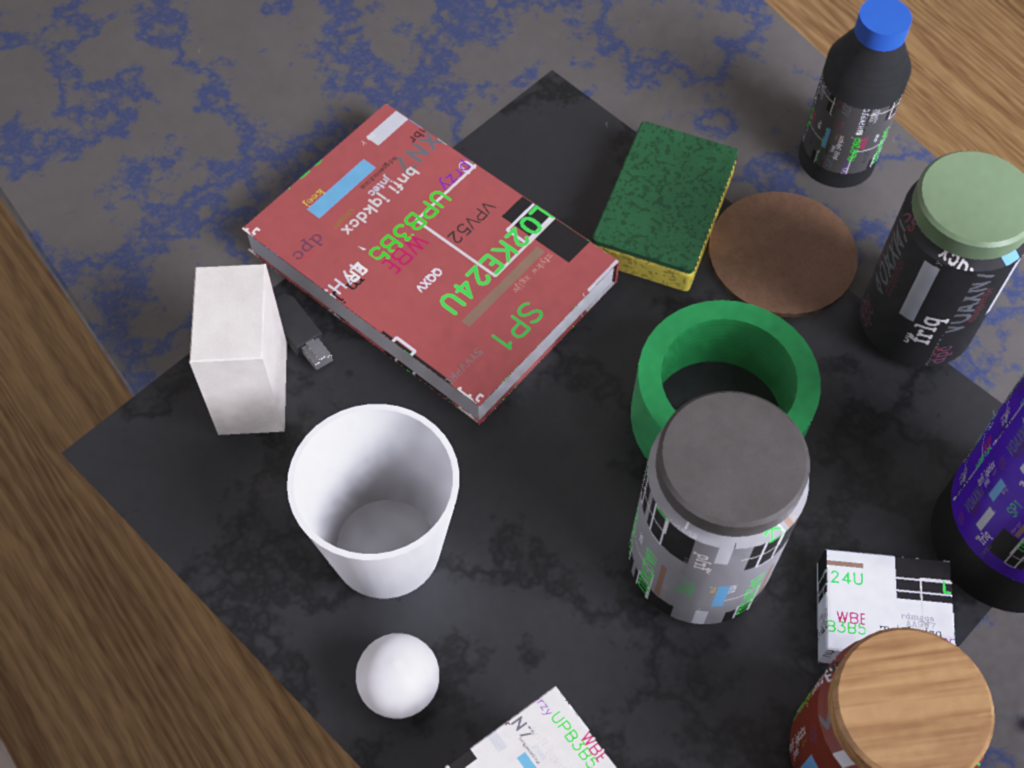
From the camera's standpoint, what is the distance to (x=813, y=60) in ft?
3.049

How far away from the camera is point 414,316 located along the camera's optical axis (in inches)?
31.39

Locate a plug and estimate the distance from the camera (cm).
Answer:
[302, 332], 80.5 cm

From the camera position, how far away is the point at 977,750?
60.3 centimetres

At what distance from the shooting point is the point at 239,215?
2.825 ft

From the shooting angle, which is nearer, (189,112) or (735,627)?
(735,627)

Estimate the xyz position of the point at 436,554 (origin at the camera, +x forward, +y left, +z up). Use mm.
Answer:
(712, 40, -90)

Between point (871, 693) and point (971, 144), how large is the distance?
1.589 metres

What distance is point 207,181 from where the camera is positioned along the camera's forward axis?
0.874m

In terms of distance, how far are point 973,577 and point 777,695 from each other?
12.4 centimetres

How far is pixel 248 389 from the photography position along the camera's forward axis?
73.9 centimetres

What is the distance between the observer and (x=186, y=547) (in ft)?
2.461

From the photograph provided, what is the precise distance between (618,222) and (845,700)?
0.336 m

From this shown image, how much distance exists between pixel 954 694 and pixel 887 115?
0.368 metres

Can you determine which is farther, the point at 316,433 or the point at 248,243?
the point at 248,243

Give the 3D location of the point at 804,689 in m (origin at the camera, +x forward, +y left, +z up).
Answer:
(0.714, -0.155, -0.162)

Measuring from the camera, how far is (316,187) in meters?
0.843

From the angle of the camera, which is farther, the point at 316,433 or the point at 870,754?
the point at 316,433

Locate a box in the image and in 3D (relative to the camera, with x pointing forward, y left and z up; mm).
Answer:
(239,349), at (713, 144, 18)
